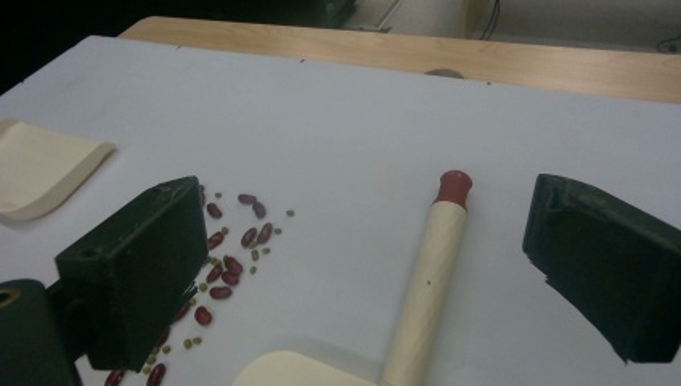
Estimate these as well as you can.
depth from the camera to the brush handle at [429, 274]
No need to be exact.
199 mm
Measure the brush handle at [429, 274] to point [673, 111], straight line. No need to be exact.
237 mm
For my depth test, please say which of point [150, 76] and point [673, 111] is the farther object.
point [150, 76]
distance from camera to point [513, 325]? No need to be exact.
191 mm
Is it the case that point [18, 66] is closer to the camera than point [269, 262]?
no
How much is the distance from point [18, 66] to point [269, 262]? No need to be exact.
748 mm
